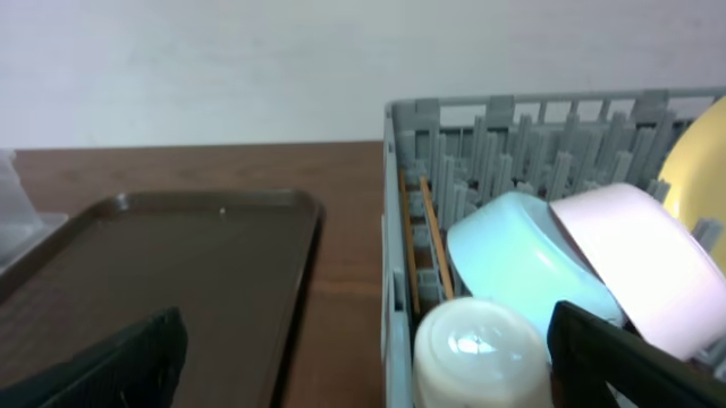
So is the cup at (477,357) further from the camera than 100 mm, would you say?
Yes.
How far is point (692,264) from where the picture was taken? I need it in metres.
Approx. 0.190 m.
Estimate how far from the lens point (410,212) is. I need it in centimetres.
Approx. 40.9 cm.
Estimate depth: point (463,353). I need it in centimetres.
Approx. 16.3 cm.
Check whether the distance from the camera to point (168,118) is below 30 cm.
No.
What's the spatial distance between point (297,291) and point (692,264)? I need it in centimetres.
Approx. 27.1 cm.
